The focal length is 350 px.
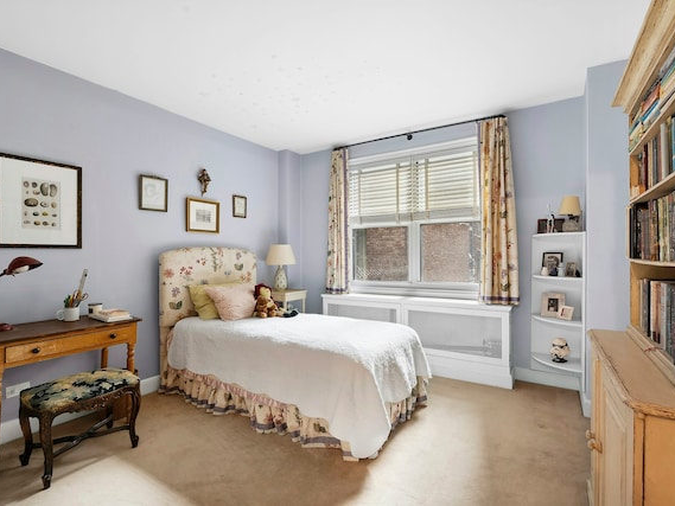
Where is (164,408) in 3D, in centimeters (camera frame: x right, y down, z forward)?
(-143, 129, 290)

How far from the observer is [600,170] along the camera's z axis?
2.66 m

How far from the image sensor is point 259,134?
406 cm

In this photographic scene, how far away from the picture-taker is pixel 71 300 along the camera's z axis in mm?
2534

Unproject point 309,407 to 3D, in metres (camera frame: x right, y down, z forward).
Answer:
(-0.19, 1.01, 2.28)

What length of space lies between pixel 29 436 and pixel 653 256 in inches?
131

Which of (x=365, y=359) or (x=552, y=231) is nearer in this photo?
(x=365, y=359)

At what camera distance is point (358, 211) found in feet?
14.7

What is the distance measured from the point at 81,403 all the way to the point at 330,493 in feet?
4.96

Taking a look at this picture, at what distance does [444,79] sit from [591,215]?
5.14 feet

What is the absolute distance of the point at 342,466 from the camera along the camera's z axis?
82.5 inches

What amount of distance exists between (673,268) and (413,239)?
2610 millimetres

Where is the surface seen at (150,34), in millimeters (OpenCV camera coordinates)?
(-1194, -1390, 2230)

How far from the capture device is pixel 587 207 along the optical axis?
2.72m

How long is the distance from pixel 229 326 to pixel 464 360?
2311 millimetres

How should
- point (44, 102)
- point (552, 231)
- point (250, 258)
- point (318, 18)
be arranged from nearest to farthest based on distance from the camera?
point (318, 18), point (44, 102), point (552, 231), point (250, 258)

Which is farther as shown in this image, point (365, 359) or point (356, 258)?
point (356, 258)

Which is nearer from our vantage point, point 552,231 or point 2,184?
point 2,184

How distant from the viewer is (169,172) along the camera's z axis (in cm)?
340

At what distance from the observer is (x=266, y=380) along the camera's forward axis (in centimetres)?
250

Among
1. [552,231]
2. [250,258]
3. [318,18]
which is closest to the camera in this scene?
[318,18]

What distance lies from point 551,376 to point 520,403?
629mm

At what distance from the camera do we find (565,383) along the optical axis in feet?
10.7
